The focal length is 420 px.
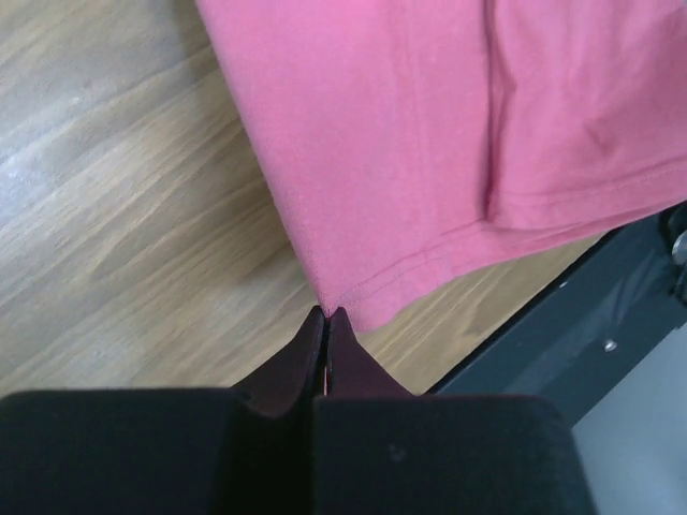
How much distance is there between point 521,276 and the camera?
278 mm

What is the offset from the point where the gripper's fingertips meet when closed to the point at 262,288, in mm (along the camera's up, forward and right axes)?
(6, 65, -36)

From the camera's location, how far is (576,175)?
24.5cm

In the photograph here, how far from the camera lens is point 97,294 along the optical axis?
186 millimetres

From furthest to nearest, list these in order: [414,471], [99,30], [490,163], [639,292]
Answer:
[639,292] > [490,163] > [99,30] > [414,471]

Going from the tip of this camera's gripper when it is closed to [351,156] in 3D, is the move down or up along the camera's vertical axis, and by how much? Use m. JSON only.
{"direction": "up", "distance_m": 0.067}

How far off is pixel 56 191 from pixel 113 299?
0.169 feet

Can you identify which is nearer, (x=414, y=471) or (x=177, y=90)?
(x=414, y=471)

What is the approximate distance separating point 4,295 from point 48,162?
0.06 meters

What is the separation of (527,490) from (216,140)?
0.617 feet

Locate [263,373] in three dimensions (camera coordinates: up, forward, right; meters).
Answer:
(-0.023, 0.087, -0.017)

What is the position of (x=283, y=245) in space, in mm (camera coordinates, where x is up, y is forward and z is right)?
(9, 212, -31)

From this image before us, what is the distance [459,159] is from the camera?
22.1 centimetres

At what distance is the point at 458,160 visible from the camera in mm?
221

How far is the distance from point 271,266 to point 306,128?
7.2cm

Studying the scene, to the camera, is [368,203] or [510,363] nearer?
[368,203]

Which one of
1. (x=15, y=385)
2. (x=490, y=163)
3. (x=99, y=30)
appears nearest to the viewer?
(x=99, y=30)

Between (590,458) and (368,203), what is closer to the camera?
(368,203)

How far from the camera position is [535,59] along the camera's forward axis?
0.22 metres

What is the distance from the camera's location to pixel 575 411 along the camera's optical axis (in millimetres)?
333

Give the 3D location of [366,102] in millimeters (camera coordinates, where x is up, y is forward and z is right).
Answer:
(72, 188, 9)

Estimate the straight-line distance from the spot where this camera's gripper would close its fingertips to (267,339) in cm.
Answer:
8.4

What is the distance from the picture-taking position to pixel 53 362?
187 millimetres

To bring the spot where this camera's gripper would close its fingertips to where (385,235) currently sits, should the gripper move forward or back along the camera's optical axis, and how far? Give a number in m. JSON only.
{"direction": "forward", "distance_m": 0.059}

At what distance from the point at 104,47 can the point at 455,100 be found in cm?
15.7

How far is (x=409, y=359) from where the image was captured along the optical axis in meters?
0.26

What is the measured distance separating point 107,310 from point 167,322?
26 millimetres
